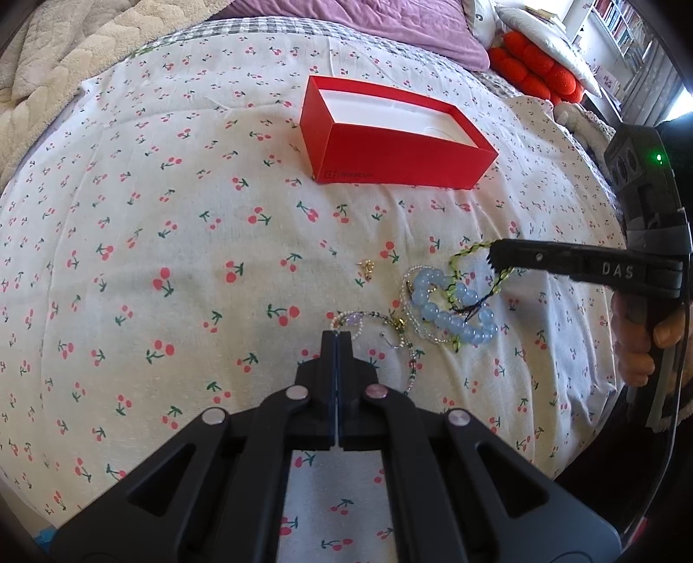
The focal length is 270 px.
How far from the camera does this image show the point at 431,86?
35.4cm

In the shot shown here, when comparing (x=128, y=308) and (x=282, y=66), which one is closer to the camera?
(x=128, y=308)

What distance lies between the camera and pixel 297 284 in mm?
158

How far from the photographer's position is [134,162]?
16.9cm

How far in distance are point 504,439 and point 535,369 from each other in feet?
0.232

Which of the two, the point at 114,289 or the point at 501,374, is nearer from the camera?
the point at 114,289

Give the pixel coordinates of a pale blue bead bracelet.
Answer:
(450, 318)

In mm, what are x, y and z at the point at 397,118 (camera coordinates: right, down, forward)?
(59, -147, 220)

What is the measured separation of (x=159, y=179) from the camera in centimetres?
16.5

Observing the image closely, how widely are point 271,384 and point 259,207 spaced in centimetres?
11.3

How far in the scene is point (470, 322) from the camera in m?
0.179

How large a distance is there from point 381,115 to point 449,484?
263mm

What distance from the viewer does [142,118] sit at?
0.191 metres

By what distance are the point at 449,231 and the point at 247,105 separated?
23.5cm

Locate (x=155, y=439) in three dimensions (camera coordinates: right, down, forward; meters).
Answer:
(-0.096, 0.089, 0.097)

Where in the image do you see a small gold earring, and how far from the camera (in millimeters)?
(368,267), 178 millimeters

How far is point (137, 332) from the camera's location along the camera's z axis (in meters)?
0.119

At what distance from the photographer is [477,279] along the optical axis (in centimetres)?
19.9

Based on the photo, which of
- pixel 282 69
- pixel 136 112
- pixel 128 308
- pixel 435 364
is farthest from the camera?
pixel 282 69

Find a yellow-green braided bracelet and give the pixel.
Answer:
(466, 255)
